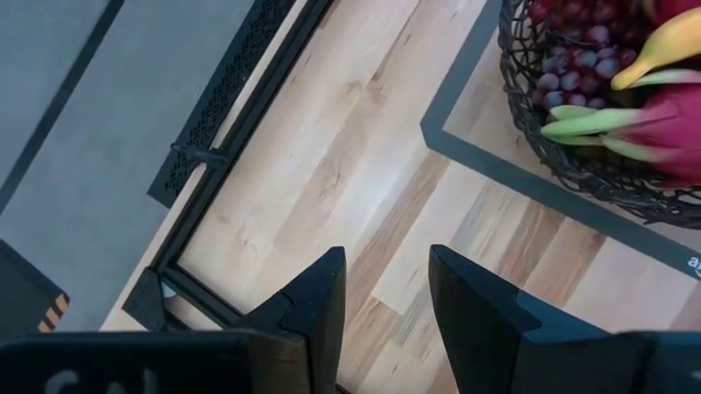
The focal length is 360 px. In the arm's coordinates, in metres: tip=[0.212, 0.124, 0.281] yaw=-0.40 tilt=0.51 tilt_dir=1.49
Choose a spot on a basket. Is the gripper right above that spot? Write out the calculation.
Basket: pixel (668, 208)
Where the gripper would land: (410, 253)
Gap right in the picture: about 0.203 m
Gap up in the picture: about 0.035 m
Picture right, in the arm's axes = (cos(yaw), sin(yaw)) = (cos(-0.40), sin(-0.40)) = (0.921, -0.389)
Picture up, in the arm's axes = (-sin(yaw), cos(yaw)) = (0.389, 0.921)
Move = gap right * picture right + gap up * picture up = 0.203 * (0.921, -0.389) + 0.035 * (0.389, 0.921) = (0.201, -0.047) m
New position = tip + move = (0.212, 0.124) + (0.201, -0.047) = (0.413, 0.077) m
Length of the move = sqrt(0.201^2 + (-0.047)^2) = 0.206 m
Lined up (within 0.02 m)? 0.206 >= 0.02, so no
